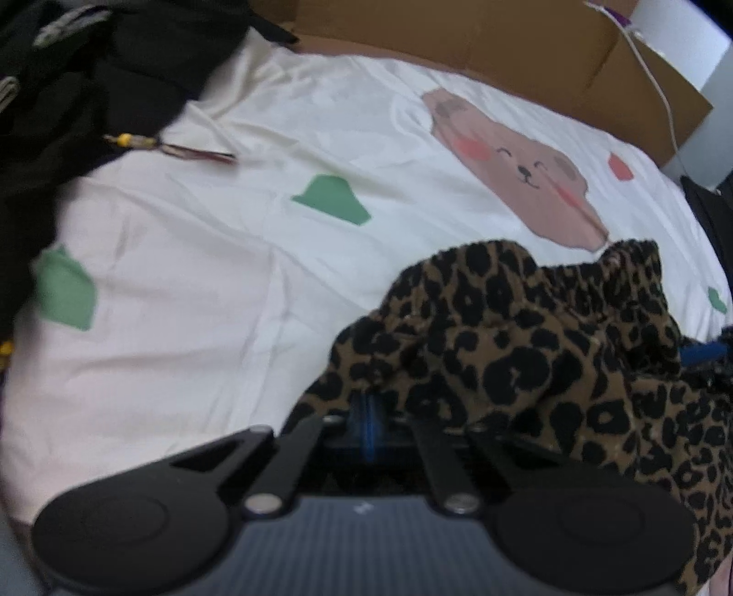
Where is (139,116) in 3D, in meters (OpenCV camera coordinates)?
(-0.187, -0.175, 0.197)

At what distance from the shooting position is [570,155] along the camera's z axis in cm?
34.0

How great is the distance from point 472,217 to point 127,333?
0.242 meters

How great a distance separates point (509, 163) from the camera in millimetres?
286

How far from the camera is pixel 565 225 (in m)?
0.265

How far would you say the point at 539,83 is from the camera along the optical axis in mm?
385

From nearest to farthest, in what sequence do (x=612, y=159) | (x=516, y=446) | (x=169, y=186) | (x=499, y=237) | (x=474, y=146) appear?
(x=516, y=446), (x=169, y=186), (x=499, y=237), (x=474, y=146), (x=612, y=159)

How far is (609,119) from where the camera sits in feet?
1.277

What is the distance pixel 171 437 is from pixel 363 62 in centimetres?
43.8

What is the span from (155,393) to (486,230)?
240 mm

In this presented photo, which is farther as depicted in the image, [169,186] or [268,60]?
[268,60]

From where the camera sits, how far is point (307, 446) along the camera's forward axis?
3.37 inches

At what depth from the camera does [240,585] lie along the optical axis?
0.121 ft

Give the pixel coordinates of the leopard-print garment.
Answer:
[526,358]

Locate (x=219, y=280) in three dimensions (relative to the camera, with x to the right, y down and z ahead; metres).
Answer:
(-0.082, -0.026, 0.180)

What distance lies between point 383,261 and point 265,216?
0.082 m

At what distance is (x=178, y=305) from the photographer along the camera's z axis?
0.550 ft

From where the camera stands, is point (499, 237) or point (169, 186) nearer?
point (169, 186)
